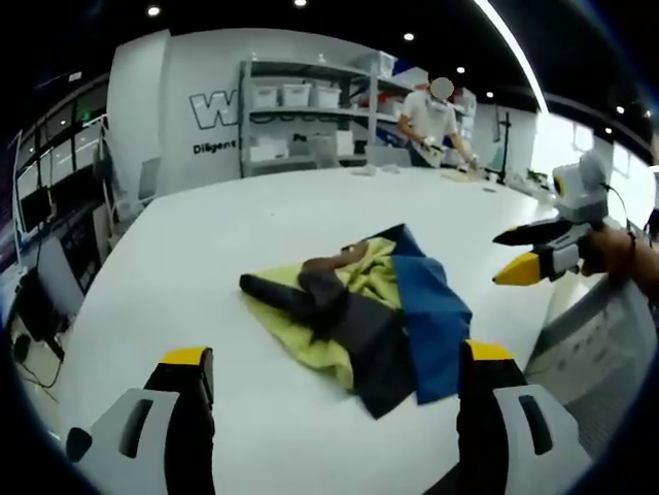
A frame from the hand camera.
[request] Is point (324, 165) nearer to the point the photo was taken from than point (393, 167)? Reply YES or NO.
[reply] NO
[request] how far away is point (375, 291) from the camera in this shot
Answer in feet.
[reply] 0.9 ft
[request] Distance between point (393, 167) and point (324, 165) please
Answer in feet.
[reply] 2.4 ft
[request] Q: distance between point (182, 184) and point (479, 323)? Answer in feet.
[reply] 9.1 ft
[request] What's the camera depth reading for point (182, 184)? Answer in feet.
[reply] 6.6 ft
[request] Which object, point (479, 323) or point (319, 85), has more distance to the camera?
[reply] point (319, 85)
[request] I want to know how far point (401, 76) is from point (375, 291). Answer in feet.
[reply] 13.7 ft
